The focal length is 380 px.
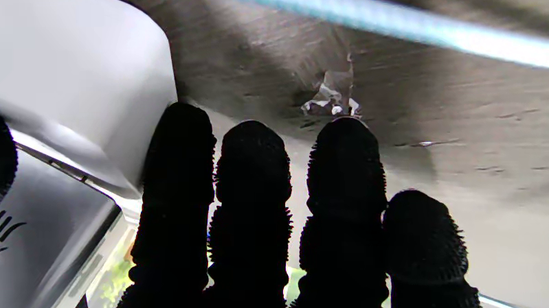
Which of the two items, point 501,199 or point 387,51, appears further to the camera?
point 501,199

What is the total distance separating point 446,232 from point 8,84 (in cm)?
10.8

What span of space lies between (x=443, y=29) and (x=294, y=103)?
45 mm

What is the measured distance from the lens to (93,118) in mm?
77

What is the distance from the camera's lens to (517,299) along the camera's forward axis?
249mm

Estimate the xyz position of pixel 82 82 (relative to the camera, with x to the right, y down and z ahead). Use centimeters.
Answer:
(-4.1, -1.5, 7.7)

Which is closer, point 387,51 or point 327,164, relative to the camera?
point 387,51

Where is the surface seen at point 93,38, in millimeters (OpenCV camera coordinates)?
(-40, -26, 79)

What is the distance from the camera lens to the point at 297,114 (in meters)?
0.102

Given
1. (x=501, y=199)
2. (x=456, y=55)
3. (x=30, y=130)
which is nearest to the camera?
(x=456, y=55)

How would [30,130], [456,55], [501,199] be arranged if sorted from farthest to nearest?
[501,199], [30,130], [456,55]

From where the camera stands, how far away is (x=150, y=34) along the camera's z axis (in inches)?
3.32

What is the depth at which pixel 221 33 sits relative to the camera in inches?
3.04

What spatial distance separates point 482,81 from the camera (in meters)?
0.068

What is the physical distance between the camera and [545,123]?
7.5 centimetres

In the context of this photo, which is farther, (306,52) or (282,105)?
(282,105)

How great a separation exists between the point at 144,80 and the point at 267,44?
31mm

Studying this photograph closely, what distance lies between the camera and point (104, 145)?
0.080m

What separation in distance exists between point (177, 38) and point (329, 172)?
0.168 ft

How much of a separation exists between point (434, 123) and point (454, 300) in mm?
45

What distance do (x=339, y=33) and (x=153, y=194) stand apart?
0.063 meters

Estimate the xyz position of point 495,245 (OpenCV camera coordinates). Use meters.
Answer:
(0.088, 0.036, 0.159)

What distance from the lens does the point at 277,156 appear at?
10.5cm
